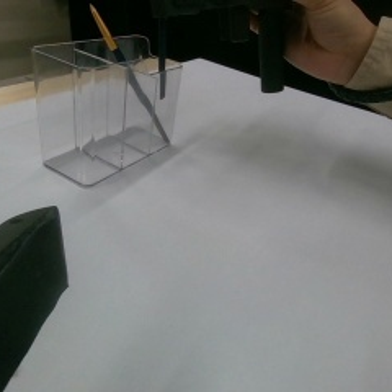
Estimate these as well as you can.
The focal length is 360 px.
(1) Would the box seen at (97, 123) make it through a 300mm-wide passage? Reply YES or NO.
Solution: YES
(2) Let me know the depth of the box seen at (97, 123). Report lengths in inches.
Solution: 10.9
